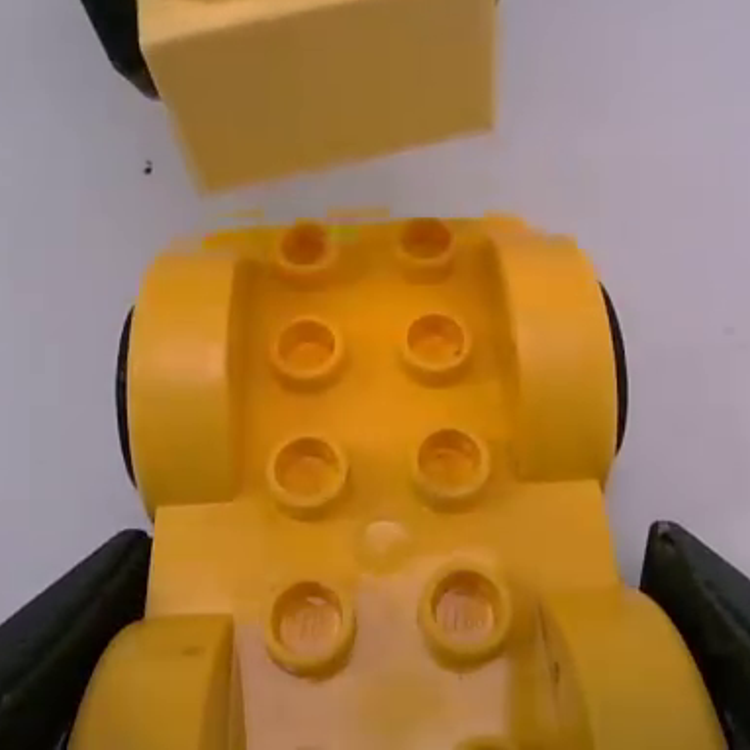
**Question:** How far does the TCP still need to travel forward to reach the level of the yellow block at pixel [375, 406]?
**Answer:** The yellow block at pixel [375, 406] is 6 mm ahead.

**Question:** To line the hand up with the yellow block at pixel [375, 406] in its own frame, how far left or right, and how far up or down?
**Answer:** The sideways and vertical offset from the gripper's axis to the yellow block at pixel [375, 406] is 3 mm to the left and 21 mm up.

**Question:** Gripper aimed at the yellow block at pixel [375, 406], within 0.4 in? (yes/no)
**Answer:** No

